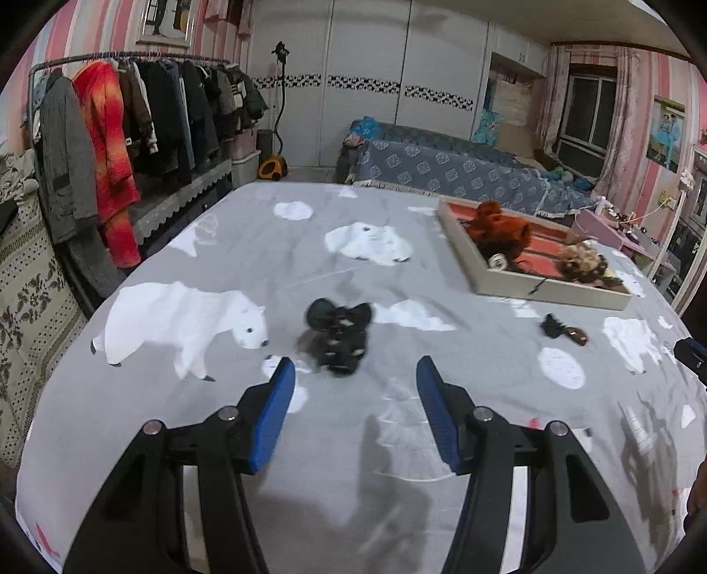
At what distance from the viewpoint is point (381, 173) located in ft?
4.674

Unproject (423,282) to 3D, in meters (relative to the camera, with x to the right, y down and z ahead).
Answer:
(0.076, -0.008, 0.293)

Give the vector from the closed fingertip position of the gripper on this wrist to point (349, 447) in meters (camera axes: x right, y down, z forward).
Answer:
(-0.003, 0.063, 0.019)

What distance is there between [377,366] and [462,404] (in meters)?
0.124

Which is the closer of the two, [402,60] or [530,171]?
[530,171]

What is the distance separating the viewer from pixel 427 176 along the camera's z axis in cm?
143.3

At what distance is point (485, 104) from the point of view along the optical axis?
2.663 m

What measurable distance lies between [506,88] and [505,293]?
3947 mm

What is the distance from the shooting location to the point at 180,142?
1.136m

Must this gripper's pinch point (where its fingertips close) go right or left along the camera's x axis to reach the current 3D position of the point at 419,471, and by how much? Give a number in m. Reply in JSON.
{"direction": "right", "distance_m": 0.040}

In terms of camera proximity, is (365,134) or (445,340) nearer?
(445,340)

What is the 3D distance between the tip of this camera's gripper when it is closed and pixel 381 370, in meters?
0.076

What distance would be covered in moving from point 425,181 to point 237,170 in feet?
6.157

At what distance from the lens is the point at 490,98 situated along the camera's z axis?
2.600 metres

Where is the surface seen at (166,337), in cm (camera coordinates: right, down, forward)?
(-16.1, 4.1, 19.2)

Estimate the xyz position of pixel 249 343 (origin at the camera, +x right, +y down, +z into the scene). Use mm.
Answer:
(-84, 43, 204)

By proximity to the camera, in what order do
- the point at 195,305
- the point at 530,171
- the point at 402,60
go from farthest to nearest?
the point at 402,60 > the point at 530,171 > the point at 195,305

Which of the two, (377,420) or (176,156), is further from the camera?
(176,156)

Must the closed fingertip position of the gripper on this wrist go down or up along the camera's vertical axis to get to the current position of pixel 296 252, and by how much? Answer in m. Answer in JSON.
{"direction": "up", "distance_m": 0.078}

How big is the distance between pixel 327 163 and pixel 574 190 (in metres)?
2.846

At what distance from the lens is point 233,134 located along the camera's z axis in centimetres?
176.2

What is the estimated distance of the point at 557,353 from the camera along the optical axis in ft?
0.725

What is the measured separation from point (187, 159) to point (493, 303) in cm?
166.8

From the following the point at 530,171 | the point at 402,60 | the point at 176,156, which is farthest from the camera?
the point at 402,60

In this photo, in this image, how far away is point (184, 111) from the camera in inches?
42.01

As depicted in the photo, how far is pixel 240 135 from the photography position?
2149mm

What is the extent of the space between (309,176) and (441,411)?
3253 millimetres
